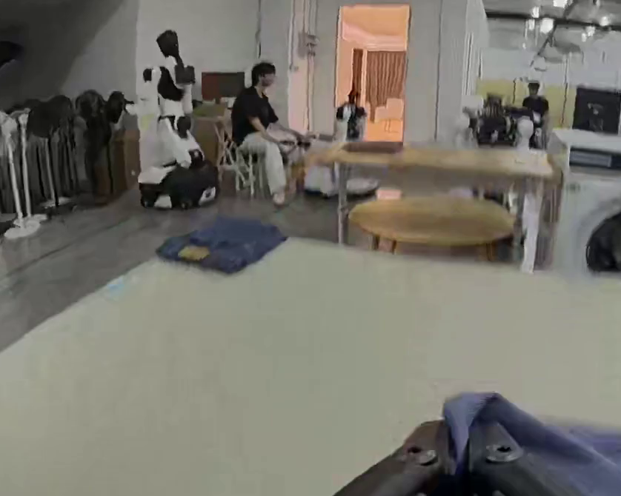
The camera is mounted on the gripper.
Q: depth from camera for the spot at pixel (95, 173)
Give it in m. No need to be exact.
A: 4.5 m.
Q: Estimate depth: the spot at pixel (252, 1). Give it in m. No need to be exact.
A: 5.7 m.
Q: How far is the spot at pixel (351, 149) to the spot at pixel (272, 189) in m? No need to be exact.
A: 2.2 m.
Q: What depth does the camera see the spot at pixel (351, 149) at in m? No need to be exact.
A: 1.7 m.
Q: Range to the spot at pixel (102, 384) in m? No need to be exact.
A: 0.6 m.
